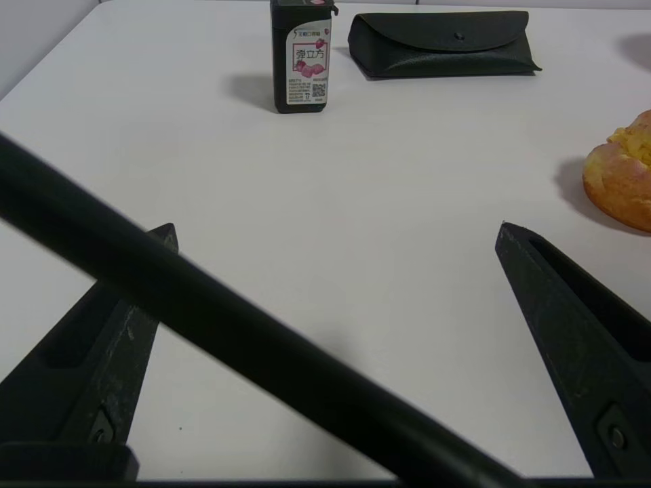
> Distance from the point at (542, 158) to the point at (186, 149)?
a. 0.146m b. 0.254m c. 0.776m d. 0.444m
b
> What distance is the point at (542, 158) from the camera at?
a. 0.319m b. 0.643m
a
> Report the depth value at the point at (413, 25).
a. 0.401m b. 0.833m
a
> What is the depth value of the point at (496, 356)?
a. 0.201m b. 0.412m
a
